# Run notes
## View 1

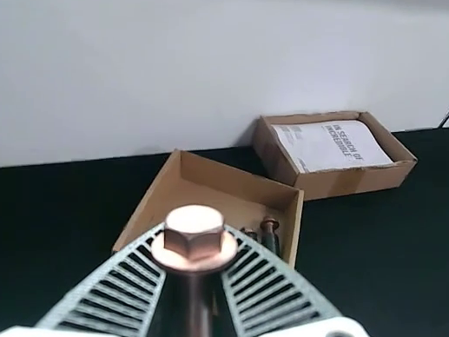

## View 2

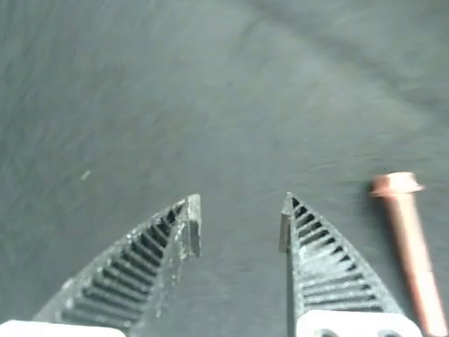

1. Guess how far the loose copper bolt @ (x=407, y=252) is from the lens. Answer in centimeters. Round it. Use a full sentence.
The picture puts the loose copper bolt @ (x=407, y=252) at a depth of 18 centimetres.
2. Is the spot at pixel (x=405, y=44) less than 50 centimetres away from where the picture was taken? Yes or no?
yes
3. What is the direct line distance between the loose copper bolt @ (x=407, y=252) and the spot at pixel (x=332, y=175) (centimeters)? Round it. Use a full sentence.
Taking depth into account, the loose copper bolt @ (x=407, y=252) and the spot at pixel (x=332, y=175) are 5 centimetres apart.
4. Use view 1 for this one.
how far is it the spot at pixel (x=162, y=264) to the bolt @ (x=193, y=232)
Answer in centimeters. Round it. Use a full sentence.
A string stretched from the spot at pixel (x=162, y=264) to the bolt @ (x=193, y=232) would measure 1 centimetre.
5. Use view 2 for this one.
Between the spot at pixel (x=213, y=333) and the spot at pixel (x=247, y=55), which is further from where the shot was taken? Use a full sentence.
Of the spot at pixel (x=247, y=55) and the spot at pixel (x=213, y=333), the one farther from the camera is the spot at pixel (x=247, y=55).
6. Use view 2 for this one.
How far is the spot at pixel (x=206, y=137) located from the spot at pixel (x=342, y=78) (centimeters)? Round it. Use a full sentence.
The distance separating the spot at pixel (x=206, y=137) and the spot at pixel (x=342, y=78) is roughly 8 centimetres.
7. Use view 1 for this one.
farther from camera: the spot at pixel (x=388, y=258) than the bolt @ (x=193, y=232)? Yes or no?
yes
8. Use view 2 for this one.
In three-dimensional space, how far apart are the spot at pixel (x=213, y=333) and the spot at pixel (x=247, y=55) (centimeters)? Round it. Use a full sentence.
Measured point to point, the spot at pixel (x=213, y=333) and the spot at pixel (x=247, y=55) are 14 centimetres apart.
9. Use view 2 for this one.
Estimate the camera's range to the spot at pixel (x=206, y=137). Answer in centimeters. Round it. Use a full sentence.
The picture puts the spot at pixel (x=206, y=137) at a depth of 20 centimetres.
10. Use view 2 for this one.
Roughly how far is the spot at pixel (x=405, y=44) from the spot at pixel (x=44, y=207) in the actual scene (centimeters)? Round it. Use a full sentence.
The direct distance between the spot at pixel (x=405, y=44) and the spot at pixel (x=44, y=207) works out to 21 centimetres.
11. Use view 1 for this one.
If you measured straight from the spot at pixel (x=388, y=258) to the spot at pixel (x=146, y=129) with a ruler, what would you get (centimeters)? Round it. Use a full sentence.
The Euclidean distance from the spot at pixel (x=388, y=258) to the spot at pixel (x=146, y=129) measures 32 centimetres.
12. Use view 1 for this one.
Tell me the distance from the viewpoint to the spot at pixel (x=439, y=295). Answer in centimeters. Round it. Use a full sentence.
Looking through the camera, the spot at pixel (x=439, y=295) is about 43 centimetres away.
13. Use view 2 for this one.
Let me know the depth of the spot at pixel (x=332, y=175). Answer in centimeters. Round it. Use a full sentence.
The camera sees the spot at pixel (x=332, y=175) at a depth of 20 centimetres.
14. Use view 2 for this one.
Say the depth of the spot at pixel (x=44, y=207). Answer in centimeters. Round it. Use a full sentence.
The spot at pixel (x=44, y=207) has a depth from the camera of 18 centimetres.
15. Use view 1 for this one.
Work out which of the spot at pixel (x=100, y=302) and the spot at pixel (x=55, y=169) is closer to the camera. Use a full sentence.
Of the spot at pixel (x=100, y=302) and the spot at pixel (x=55, y=169), the lower depth value goes to the spot at pixel (x=100, y=302).
